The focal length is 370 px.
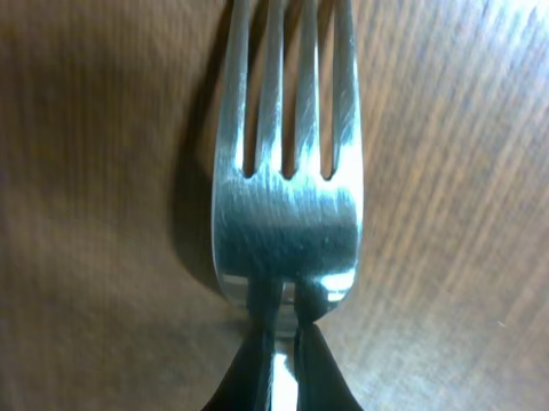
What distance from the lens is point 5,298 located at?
9.2cm

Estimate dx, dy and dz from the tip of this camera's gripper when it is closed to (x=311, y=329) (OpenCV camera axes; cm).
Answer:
(0.6, -0.7, -1.4)

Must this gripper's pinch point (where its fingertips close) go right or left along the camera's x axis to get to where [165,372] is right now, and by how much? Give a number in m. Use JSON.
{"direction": "left", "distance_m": 0.032}

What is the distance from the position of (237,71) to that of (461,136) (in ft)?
0.15

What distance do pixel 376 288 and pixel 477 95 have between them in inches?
1.86

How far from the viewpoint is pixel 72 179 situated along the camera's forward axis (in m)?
0.08

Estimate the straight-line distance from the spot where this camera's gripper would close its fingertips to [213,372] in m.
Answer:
0.02

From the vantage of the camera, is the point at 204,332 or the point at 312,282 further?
the point at 204,332

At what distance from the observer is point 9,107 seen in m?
0.07

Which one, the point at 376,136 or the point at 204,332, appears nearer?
the point at 376,136

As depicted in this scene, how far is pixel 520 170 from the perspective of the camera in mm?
75

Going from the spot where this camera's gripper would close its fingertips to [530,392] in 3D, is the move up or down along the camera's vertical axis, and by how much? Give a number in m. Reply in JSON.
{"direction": "down", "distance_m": 0.018}

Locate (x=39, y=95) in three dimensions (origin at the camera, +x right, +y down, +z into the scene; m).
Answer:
(-0.046, -0.021, 0.072)

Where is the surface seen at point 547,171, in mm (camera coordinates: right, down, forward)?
(57, -7, 75)

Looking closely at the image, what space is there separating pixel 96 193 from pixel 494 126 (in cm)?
8.3

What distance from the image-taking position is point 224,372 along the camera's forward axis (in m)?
0.10

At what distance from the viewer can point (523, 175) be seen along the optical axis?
0.08 m

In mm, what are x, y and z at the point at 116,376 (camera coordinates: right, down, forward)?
(-43, 47, 102)

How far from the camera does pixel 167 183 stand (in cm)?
7.9

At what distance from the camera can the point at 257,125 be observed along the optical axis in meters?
0.06

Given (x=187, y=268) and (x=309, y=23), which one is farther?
(x=187, y=268)

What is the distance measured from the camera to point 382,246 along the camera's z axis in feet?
0.27
